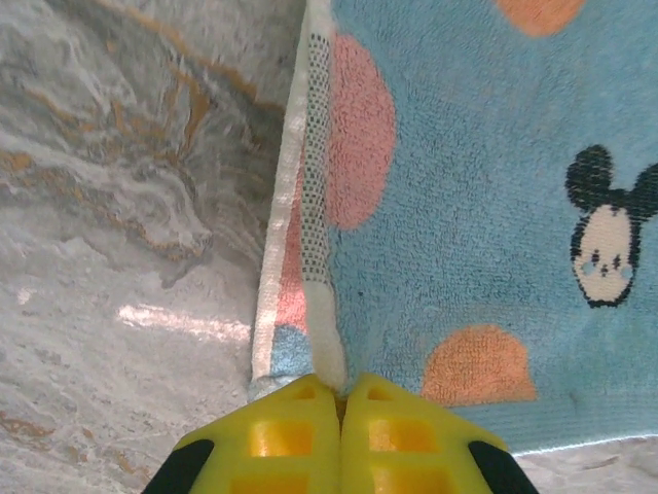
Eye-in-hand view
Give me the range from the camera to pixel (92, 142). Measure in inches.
I'd estimate 4.3 in.
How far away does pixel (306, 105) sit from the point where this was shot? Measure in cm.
Around 10.4 cm.
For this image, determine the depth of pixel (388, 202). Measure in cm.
About 12.0 cm from the camera.
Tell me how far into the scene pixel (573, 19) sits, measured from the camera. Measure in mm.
It's 125 mm away.
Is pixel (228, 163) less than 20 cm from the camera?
yes
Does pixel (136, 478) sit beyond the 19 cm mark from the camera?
no
